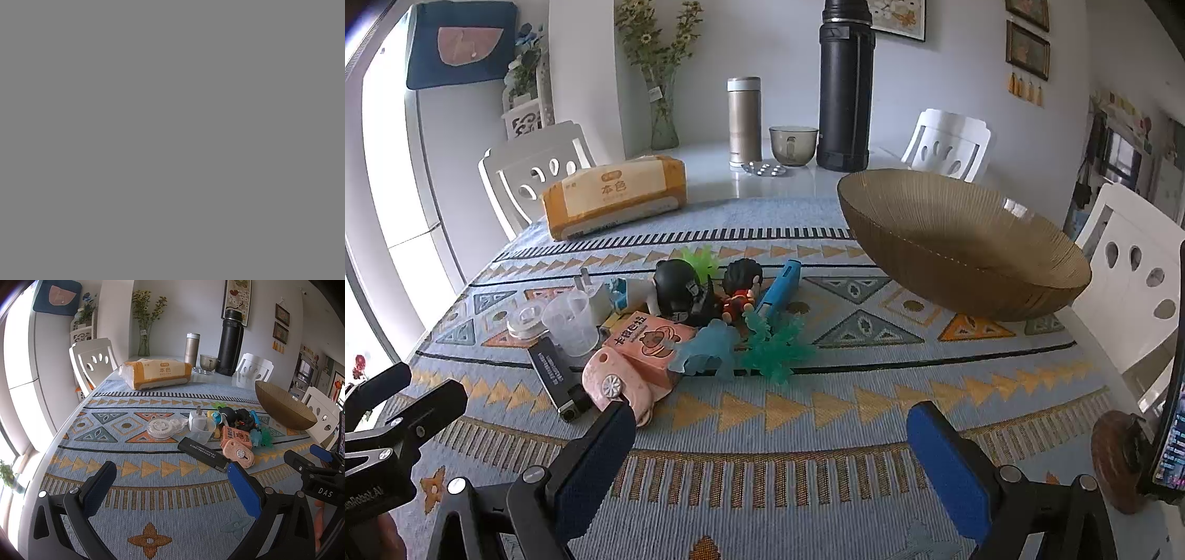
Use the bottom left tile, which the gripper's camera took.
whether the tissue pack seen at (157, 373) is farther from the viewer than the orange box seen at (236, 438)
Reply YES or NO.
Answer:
YES
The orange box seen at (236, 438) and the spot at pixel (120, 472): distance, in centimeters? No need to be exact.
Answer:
about 19 centimeters
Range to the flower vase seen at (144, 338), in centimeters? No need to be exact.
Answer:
about 81 centimeters
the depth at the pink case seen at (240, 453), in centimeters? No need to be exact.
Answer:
about 18 centimeters
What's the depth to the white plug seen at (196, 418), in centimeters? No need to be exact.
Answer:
about 23 centimeters
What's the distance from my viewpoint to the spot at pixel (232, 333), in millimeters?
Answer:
about 500 millimeters
